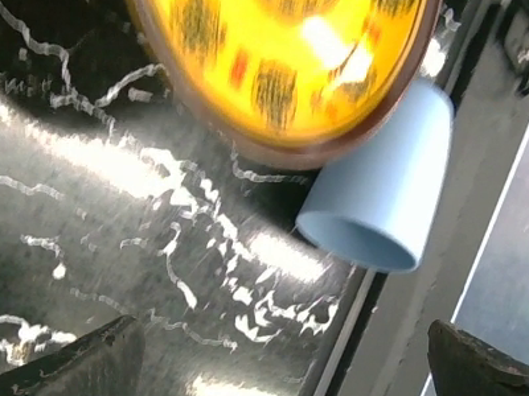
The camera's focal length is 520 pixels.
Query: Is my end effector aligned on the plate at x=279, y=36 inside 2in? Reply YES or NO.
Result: YES
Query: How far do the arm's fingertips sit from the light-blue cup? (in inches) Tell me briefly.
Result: Estimated at 6.1in.
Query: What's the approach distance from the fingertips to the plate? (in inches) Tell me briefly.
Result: Estimated 4.0in.
